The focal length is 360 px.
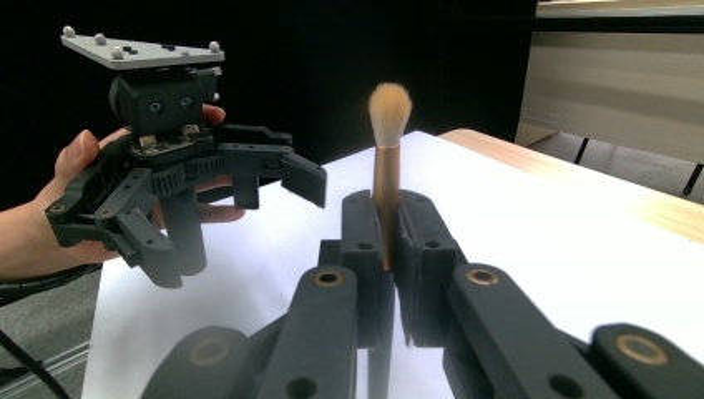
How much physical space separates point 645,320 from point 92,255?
1.298 feet

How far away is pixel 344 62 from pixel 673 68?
106.1 cm

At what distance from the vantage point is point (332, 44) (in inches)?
45.07

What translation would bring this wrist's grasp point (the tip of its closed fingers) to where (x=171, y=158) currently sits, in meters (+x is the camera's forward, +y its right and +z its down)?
(0.100, -0.115, -0.030)

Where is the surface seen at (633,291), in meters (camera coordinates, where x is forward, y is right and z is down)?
(0.280, 0.221, 0.073)

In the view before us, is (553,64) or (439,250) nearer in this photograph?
(439,250)

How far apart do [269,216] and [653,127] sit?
1.446m

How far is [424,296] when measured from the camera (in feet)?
0.251

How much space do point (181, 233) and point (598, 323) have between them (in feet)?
1.011

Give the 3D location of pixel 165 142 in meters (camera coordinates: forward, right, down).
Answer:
(0.217, -0.113, -0.034)

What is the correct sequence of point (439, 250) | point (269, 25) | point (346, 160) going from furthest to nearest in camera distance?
point (269, 25) > point (346, 160) > point (439, 250)

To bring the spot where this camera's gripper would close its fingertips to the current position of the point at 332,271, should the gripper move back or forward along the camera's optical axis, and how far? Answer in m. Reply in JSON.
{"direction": "back", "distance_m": 0.041}

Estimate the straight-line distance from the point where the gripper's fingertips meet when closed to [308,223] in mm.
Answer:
319

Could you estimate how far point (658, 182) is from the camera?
60.36 inches

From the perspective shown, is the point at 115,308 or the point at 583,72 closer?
the point at 115,308

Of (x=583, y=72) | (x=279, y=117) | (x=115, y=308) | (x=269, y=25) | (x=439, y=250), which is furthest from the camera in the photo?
(x=583, y=72)

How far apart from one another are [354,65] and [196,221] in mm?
1078

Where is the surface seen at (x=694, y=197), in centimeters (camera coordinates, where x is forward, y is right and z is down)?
(139.6, 133.8, -0.5)

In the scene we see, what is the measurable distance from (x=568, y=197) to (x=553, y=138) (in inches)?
72.64

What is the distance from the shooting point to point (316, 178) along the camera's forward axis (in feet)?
0.728

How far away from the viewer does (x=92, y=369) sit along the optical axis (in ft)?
0.948

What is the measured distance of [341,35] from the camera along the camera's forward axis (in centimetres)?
115.5

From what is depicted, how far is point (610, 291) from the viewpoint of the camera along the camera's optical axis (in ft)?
0.929

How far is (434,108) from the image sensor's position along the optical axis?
157.8 centimetres

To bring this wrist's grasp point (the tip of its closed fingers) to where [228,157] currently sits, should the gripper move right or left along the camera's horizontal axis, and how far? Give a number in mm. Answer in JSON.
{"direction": "left", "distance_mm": 88}

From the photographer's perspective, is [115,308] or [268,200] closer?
[115,308]

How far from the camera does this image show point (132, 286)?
14.66 inches
